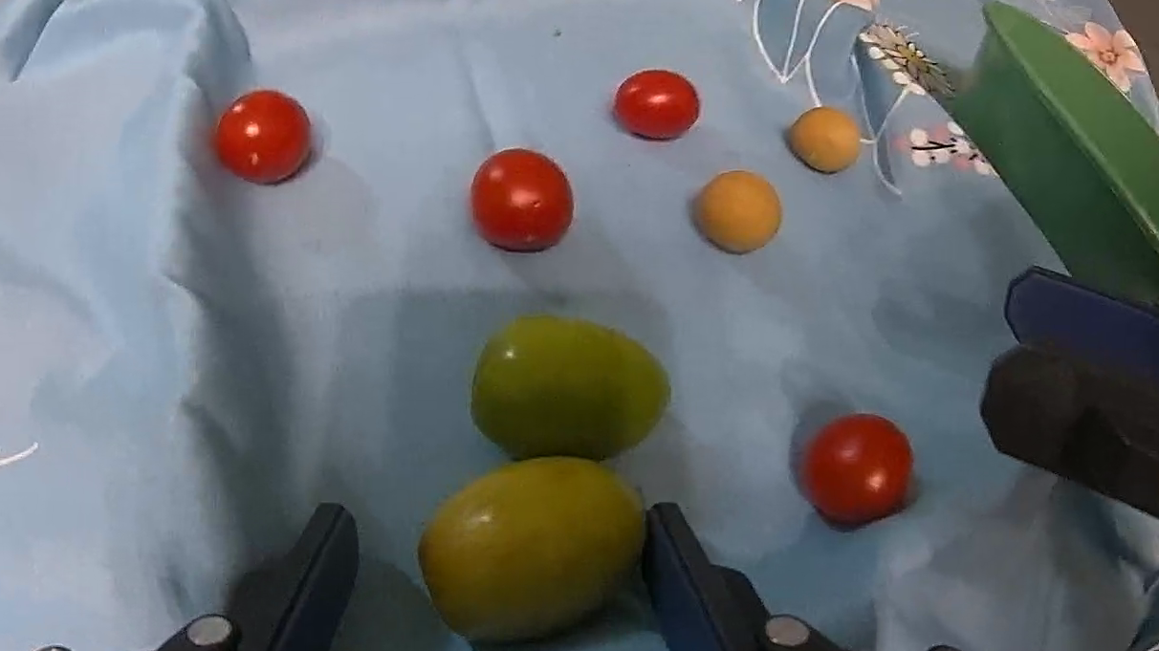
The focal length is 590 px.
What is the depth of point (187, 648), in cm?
6.6
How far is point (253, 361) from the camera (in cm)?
13.3
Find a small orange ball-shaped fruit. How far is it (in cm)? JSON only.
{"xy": [740, 203], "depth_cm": 15.7}
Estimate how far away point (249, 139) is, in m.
0.156
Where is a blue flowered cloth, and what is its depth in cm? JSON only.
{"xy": [71, 371], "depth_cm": 13.2}
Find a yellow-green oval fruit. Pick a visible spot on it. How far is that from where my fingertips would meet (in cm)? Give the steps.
Where the fingertips would meet: pixel (505, 521), depth ~ 13.1 cm
Yellow-green oval fruit: pixel (528, 548), depth ~ 9.7 cm
Forward = object depth - fingertip depth = 9.7 - 13.1 = -3.4 cm
Right of the fingertips ~ 0.4 cm
Down from the fingertips ~ -0.4 cm
Total distance = sqrt(forward**2 + right**2 + down**2) = sqrt((-3.4)**2 + 0.4**2 + (-0.4)**2) = 3.4 cm
